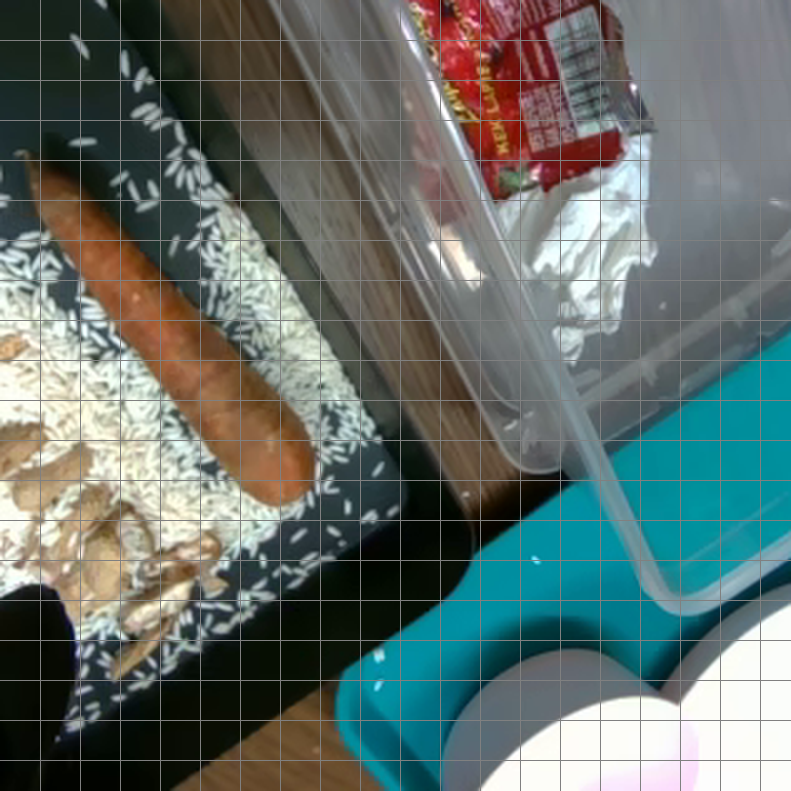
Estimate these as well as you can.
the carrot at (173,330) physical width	0.9 inches.
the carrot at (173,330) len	4.9 inches.
